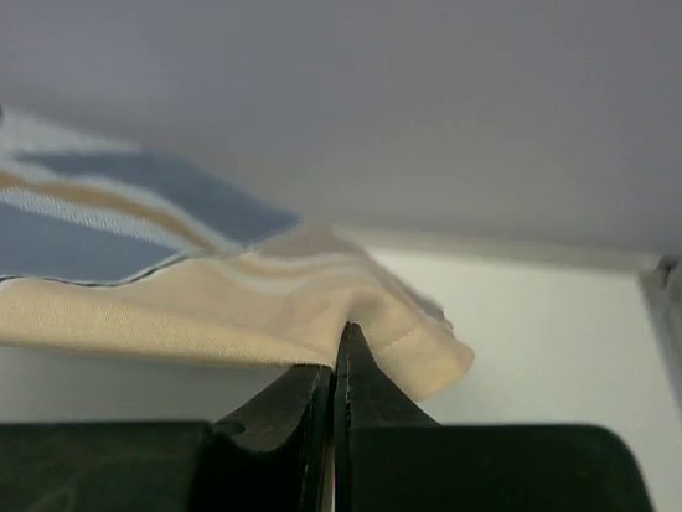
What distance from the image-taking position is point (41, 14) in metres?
0.473

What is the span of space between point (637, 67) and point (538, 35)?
9.9 cm

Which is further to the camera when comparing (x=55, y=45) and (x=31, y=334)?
(x=55, y=45)

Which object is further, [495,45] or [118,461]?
[495,45]

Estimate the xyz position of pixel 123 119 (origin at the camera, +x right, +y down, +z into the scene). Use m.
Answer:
(-0.241, -0.151, 0.555)

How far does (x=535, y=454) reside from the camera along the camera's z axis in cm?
3.2

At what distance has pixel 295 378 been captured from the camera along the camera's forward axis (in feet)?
0.328

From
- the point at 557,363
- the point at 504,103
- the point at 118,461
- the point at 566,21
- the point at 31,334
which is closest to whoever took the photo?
the point at 118,461

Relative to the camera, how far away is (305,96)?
19.93 inches

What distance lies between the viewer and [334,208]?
0.622m

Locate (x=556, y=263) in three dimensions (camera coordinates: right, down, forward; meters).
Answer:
(0.283, 0.010, 0.632)

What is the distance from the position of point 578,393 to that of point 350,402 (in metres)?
0.507

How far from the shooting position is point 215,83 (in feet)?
1.666

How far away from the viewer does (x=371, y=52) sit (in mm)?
462

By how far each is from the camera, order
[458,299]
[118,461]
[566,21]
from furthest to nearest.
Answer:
[458,299]
[566,21]
[118,461]

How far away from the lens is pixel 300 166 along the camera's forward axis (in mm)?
577

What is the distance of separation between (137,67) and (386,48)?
0.826 ft

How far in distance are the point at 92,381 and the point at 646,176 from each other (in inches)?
24.89

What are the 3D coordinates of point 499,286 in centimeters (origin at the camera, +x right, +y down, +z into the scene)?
(19.8, 3.9, 60.6)

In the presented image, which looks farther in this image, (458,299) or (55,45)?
(458,299)

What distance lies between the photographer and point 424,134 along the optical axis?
1.719 ft

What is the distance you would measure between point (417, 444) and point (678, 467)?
0.571m
